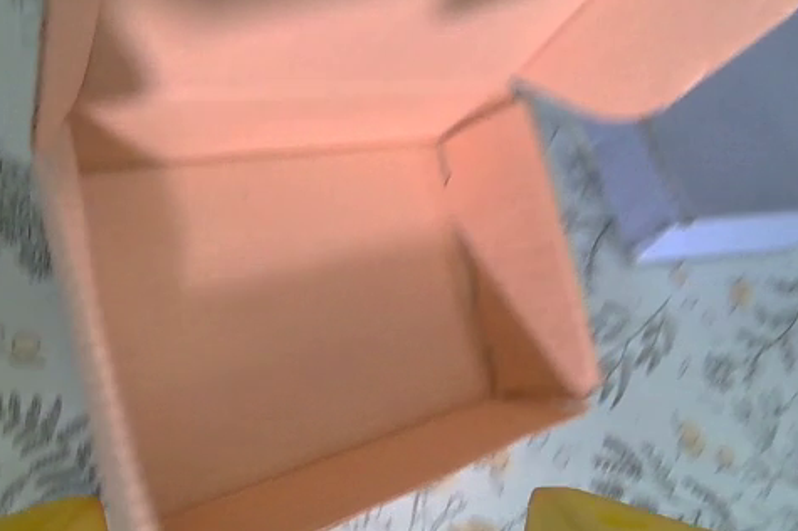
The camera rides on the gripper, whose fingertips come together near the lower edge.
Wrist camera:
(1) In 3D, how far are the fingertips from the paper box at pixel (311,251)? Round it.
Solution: 0.13 m
